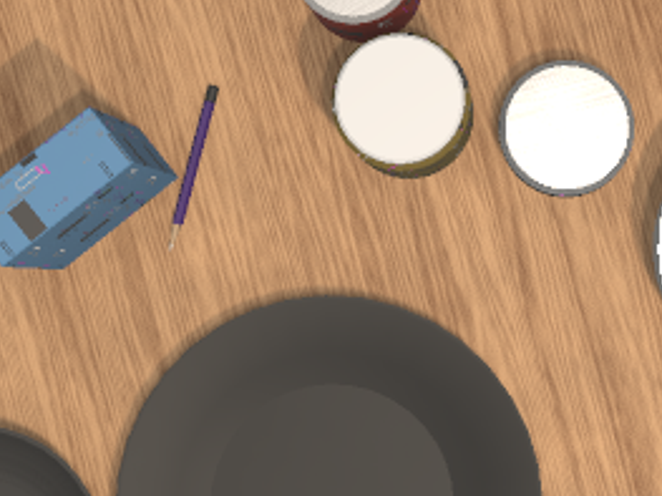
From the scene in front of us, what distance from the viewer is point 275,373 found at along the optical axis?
1.406 meters

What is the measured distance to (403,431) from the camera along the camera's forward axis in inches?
55.23

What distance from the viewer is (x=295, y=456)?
140.8cm

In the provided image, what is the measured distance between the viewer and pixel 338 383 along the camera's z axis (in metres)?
1.407
